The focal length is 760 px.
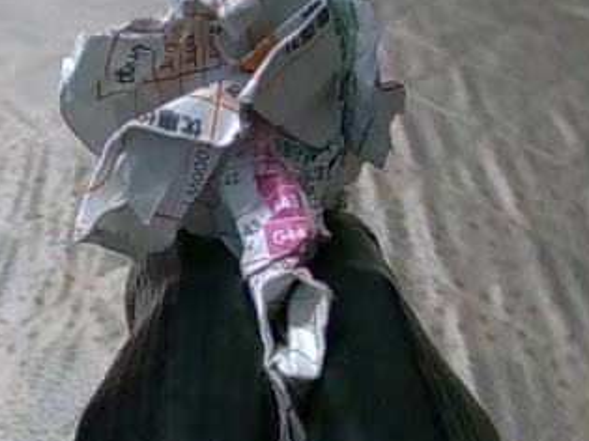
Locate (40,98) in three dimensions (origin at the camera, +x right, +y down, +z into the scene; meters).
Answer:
(-0.247, -0.119, 0.713)

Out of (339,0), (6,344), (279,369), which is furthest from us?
(6,344)

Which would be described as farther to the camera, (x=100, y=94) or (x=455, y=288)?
(x=455, y=288)

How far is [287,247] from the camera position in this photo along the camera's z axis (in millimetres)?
71

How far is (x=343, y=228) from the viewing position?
7.9cm

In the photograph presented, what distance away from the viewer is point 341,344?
0.065 metres

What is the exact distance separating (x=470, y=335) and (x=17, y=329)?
31.0cm

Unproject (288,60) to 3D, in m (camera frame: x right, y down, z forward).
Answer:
(-0.001, -0.017, 0.080)

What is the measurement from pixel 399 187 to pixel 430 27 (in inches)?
10.81

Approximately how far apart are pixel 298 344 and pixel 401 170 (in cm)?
60.4

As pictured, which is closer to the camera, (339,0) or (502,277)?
(339,0)

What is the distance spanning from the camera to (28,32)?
2.619 feet

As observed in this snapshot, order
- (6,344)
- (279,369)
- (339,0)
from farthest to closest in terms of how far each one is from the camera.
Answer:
1. (6,344)
2. (339,0)
3. (279,369)

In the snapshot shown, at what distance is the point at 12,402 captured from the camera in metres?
0.471

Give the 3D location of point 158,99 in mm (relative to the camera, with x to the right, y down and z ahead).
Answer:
(-15, -13, 84)

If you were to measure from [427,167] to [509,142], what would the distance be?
0.279 ft

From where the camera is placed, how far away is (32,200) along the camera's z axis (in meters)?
0.607

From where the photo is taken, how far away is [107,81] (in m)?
0.082

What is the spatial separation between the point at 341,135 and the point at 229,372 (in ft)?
0.117

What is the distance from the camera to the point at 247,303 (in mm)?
68

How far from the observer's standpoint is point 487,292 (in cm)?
56.5

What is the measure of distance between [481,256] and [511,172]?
0.359ft
